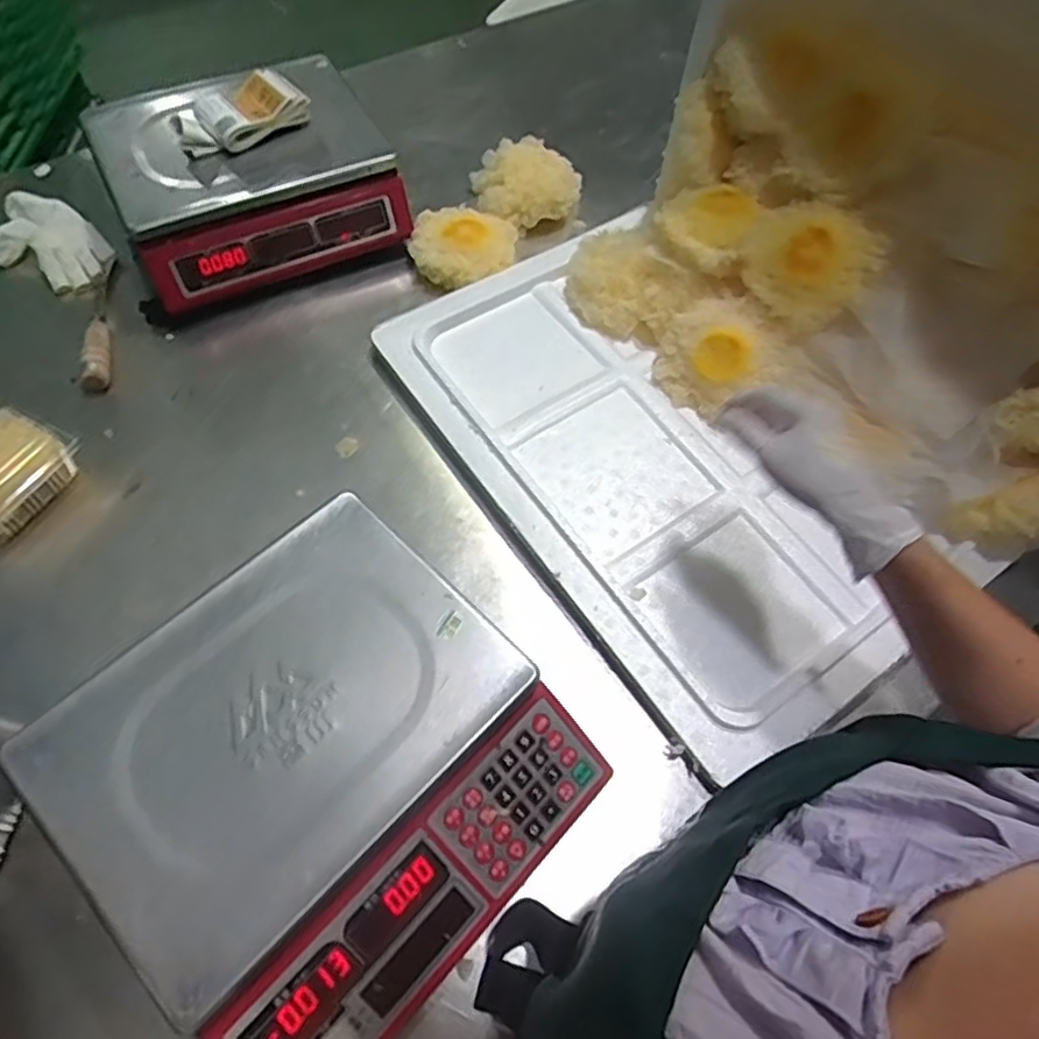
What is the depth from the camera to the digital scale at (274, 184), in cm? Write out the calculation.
Edge pixels: (120, 215), (381, 133)
Real size across the line of sight ≈ 31.4 cm
Size in pixels = √((381 - 120)² + (215 - 133)²) = 274 px
Focal length ≈ 700 px
Distance = focal length · real size / size in pixels = 700 · 31.4 / 274 = 80.2 cm
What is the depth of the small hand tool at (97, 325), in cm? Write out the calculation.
Edge pixels: (111, 256), (105, 392)
Real size across the line of sight ≈ 15.0 cm
Size in pixels = √((111 - 105)² + (392 - 256)²) = 136 px
Distance = focal length · real size / size in pixels = 700 · 15.0 / 136 = 77.2 cm
